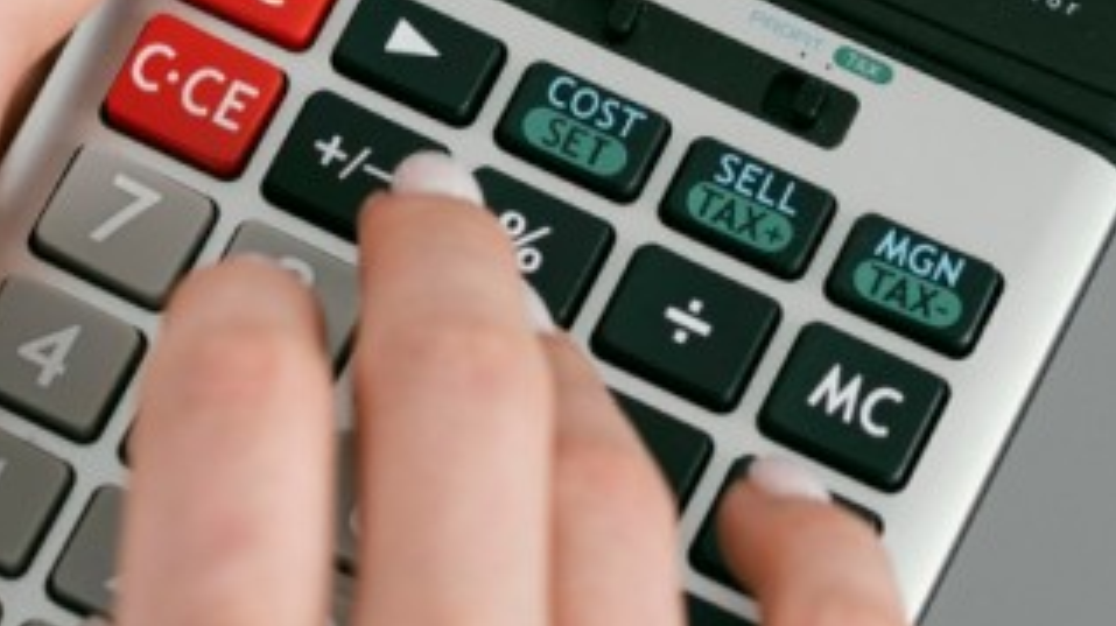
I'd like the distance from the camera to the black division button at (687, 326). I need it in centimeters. 65.3 cm.
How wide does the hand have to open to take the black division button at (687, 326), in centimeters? 2.0 cm.
